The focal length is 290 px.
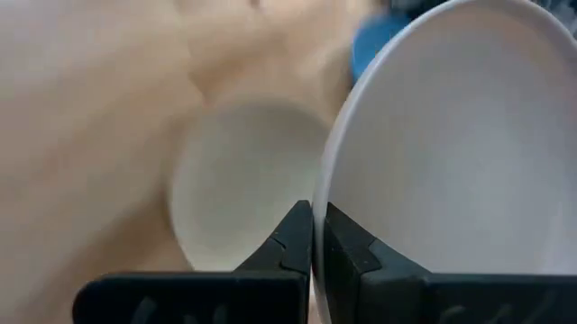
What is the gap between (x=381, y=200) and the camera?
0.420 ft

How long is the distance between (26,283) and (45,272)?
0.037 feet

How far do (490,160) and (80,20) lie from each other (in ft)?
1.140

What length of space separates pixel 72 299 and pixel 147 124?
151 mm

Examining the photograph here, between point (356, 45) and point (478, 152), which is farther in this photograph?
point (356, 45)

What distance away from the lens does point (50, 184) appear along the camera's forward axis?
0.736 feet

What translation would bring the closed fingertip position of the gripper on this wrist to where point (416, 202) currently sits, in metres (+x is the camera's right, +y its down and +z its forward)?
(0.050, -0.001, 0.029)

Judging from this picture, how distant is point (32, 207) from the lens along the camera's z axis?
21.6 centimetres

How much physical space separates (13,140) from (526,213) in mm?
353

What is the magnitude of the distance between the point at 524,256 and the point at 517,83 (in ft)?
0.318

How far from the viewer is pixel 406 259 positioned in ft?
0.210

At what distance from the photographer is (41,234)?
0.214 m

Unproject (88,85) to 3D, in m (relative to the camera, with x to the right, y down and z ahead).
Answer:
(-0.179, -0.070, 0.256)

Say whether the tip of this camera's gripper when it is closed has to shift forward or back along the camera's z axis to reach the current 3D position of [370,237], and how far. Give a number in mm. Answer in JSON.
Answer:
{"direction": "back", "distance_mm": 34}

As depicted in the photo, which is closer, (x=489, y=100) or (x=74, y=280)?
(x=489, y=100)

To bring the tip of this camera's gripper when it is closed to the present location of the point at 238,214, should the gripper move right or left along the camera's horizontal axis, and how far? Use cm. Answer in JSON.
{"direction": "left", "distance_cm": 6.0}

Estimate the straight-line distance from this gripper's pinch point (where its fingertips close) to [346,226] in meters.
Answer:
0.028

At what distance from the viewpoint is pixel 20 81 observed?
233 millimetres

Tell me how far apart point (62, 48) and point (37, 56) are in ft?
0.066

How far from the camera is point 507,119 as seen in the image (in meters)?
0.152

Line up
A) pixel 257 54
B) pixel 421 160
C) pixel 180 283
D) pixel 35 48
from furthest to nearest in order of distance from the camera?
1. pixel 257 54
2. pixel 35 48
3. pixel 421 160
4. pixel 180 283

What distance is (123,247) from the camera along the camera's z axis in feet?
0.772

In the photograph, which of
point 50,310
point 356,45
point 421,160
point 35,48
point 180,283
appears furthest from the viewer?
point 356,45

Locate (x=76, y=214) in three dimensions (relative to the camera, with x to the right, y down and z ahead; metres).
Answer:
(-0.168, 0.040, 0.227)

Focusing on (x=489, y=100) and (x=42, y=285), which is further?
(x=42, y=285)

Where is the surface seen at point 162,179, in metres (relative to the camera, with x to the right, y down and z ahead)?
(-0.115, 0.014, 0.264)

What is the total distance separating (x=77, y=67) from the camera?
0.256m
